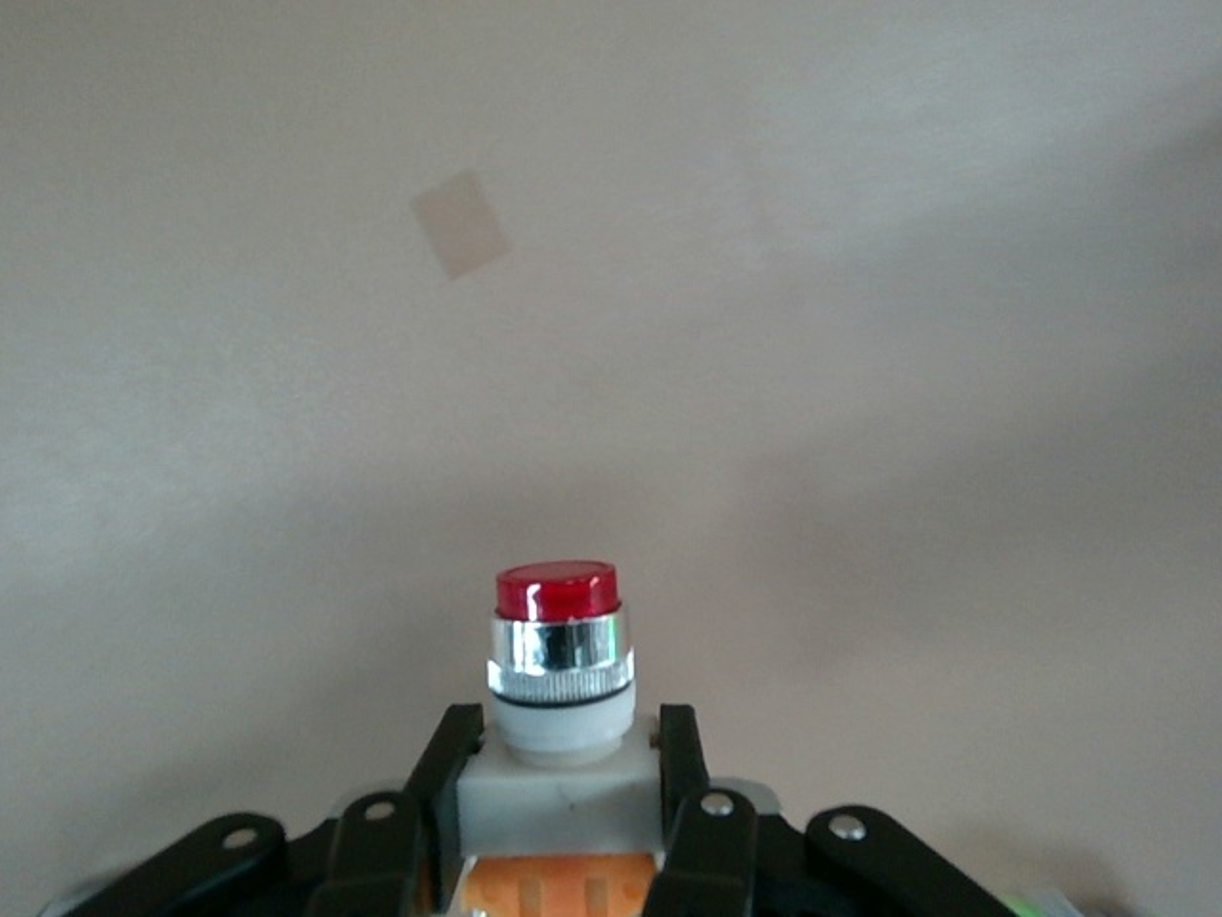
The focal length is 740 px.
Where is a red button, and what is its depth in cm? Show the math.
Location: (558, 591)
Edges: (499, 596), (615, 586)
Apparent size = √((615 − 499)² + (596 − 586)²) = 116 px
Physical size ≈ 2.4 cm
Depth = focal length × physical size / apparent size = 740 × 2.4 / 116 = 15.3 cm
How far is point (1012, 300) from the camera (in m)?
0.25
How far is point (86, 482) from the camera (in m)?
0.25
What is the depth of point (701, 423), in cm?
25.3
